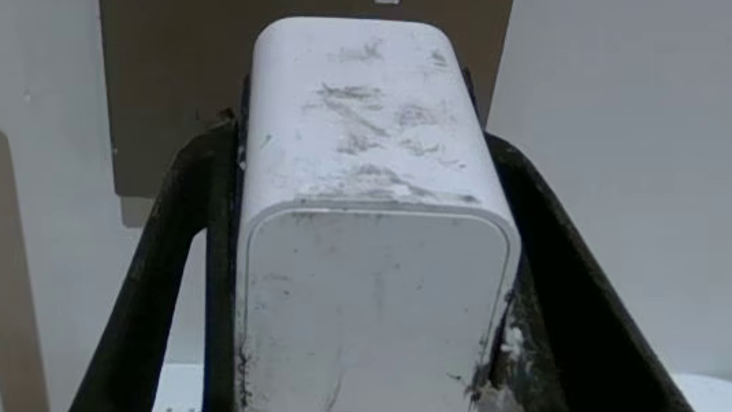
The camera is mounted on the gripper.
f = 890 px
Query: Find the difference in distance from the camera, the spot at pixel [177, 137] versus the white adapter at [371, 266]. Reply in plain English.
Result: 4.0 inches.
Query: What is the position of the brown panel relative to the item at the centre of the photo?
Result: Behind it
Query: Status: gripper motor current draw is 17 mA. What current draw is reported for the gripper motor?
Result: The reported gripper motor current draw is 17 mA.
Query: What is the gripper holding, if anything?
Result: A white, rounded box-shaped object
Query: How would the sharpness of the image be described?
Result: Somewhat soft and low in detail
